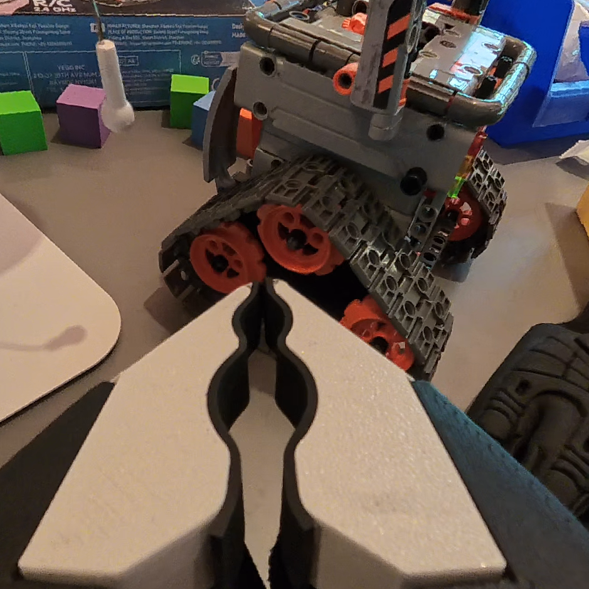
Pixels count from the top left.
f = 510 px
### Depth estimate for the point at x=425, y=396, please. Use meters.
0.092 m

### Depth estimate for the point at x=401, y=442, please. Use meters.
0.081 m

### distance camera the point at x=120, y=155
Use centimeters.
31.9 cm

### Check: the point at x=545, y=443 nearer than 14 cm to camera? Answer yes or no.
No

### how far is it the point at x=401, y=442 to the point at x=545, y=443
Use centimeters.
13.4 cm

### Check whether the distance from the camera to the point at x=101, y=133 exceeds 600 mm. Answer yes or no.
No

